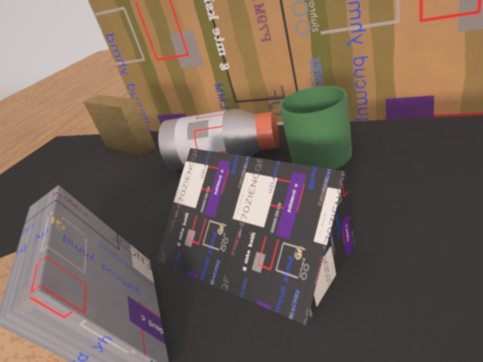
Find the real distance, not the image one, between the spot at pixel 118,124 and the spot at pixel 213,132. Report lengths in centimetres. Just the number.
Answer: 13
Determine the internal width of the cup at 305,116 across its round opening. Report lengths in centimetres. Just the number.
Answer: 5
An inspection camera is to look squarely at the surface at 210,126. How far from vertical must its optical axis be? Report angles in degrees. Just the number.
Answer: 35
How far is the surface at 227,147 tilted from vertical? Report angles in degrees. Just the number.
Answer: 3
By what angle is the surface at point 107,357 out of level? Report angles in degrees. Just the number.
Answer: 90
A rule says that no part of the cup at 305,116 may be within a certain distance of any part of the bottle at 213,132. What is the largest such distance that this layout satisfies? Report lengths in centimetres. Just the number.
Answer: 1
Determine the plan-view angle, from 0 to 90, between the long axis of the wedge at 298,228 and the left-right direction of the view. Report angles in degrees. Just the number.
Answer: 37
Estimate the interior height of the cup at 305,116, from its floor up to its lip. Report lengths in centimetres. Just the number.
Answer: 5
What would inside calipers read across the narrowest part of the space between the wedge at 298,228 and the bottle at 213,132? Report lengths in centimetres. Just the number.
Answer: 5
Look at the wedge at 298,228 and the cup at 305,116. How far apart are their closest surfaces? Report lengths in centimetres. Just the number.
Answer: 6
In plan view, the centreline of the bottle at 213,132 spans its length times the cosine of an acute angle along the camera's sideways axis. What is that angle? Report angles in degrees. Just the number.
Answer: 10
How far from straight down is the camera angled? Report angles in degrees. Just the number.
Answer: 58
